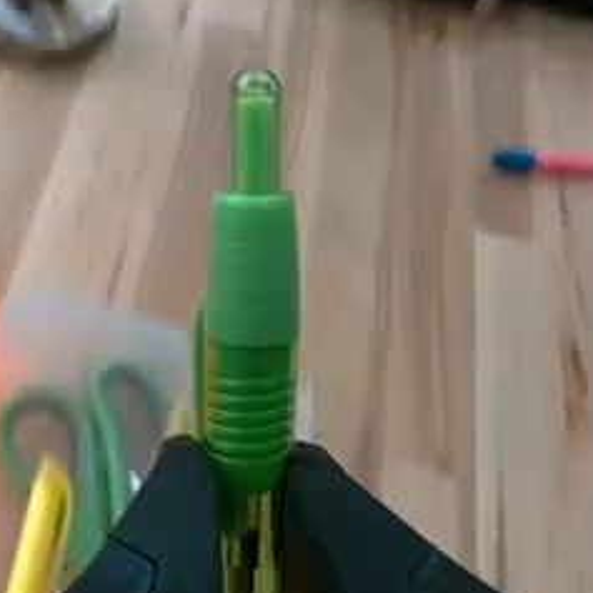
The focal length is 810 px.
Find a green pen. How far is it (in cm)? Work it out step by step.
Pixel: (246, 331)
Edge pixels: (198, 430), (291, 430)
Span in pixels = 291 − 198 = 93 px
True span ≈ 1.1 cm
Depth = focal length × true span ÷ span in pixels = 810 × 1.1 ÷ 93 = 9.6 cm
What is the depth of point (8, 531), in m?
0.31
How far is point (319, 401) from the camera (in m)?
0.37
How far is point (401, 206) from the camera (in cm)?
43.5
